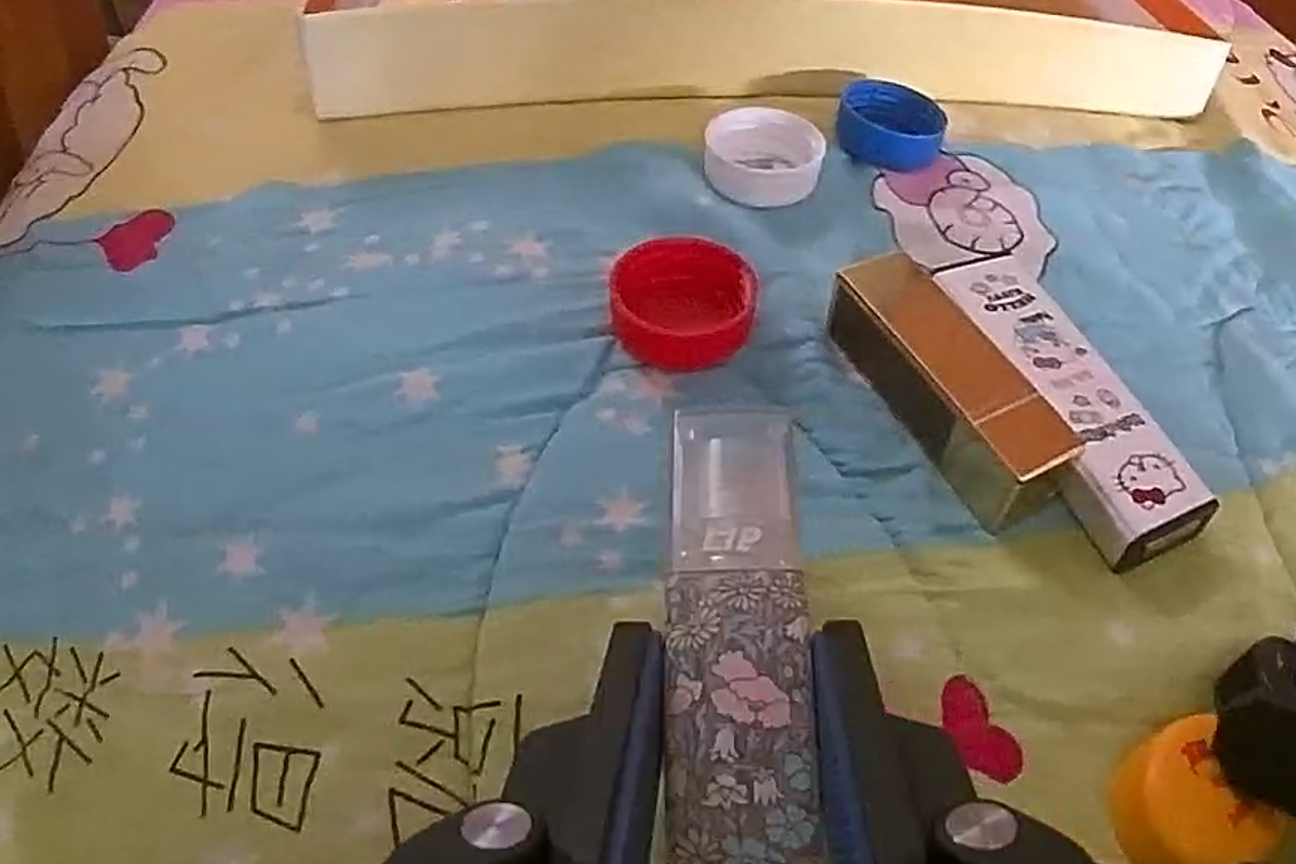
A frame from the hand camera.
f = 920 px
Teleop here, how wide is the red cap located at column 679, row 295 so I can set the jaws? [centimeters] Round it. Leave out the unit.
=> 3
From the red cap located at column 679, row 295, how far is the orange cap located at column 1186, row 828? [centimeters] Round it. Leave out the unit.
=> 14
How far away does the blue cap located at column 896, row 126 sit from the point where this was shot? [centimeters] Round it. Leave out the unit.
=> 25
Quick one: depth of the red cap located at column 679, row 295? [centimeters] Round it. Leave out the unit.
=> 19
